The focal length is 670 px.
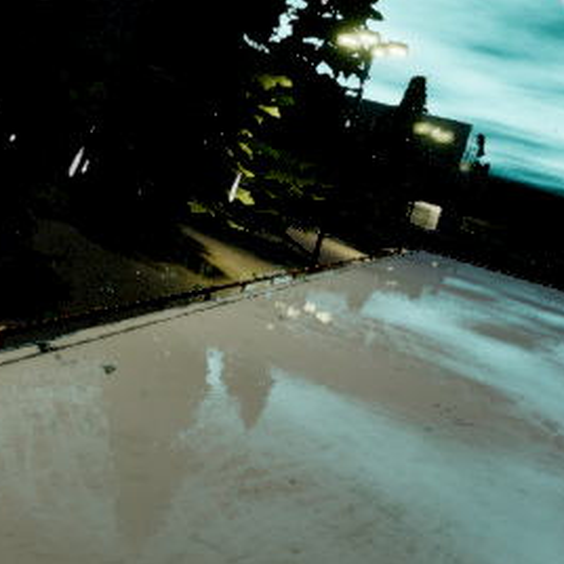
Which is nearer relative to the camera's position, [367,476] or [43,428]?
[43,428]

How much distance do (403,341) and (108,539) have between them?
7.46ft

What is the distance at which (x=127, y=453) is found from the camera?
1.38 m

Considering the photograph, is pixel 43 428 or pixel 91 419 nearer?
pixel 43 428

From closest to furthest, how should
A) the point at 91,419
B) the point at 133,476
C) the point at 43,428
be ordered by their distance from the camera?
the point at 133,476
the point at 43,428
the point at 91,419

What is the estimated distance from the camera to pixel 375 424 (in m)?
1.94

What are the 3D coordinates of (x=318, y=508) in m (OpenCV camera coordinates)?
(0.08, 0.46, 1.36)

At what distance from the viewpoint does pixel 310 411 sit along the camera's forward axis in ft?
6.26

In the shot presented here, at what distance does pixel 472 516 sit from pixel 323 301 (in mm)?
2215

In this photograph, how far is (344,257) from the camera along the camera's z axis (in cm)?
4214

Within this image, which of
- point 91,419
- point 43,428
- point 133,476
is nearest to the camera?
point 133,476

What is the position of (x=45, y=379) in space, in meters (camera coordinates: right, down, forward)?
(-0.57, 0.23, 1.65)

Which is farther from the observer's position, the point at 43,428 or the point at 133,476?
the point at 43,428

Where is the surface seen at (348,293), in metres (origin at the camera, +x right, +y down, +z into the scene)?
(0.42, 0.07, 4.19)

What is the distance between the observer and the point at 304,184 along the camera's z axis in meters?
30.7

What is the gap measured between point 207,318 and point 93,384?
0.97m

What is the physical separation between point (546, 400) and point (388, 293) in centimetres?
197

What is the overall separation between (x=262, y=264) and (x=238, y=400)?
2801 centimetres

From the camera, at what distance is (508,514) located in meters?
1.56

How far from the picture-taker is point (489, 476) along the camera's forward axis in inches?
69.6

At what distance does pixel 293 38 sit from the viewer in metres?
54.9

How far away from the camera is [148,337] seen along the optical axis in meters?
2.20

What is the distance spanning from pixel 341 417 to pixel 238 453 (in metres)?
0.49
